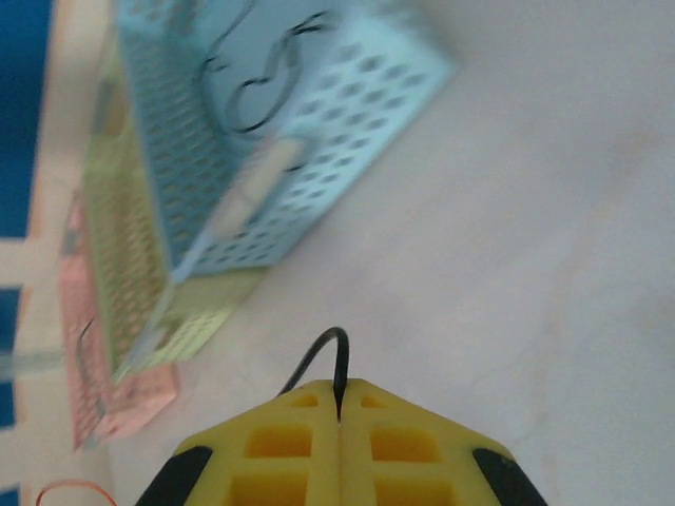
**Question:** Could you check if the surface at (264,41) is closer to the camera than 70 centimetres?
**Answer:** Yes.

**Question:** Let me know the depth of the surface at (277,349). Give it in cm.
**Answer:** 33.2 centimetres.

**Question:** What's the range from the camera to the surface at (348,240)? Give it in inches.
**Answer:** 10.6 inches.

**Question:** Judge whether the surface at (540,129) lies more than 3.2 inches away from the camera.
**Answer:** Yes.

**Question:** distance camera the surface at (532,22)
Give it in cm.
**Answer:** 18.0 centimetres.

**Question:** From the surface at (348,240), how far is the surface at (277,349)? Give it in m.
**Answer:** 0.119 metres.

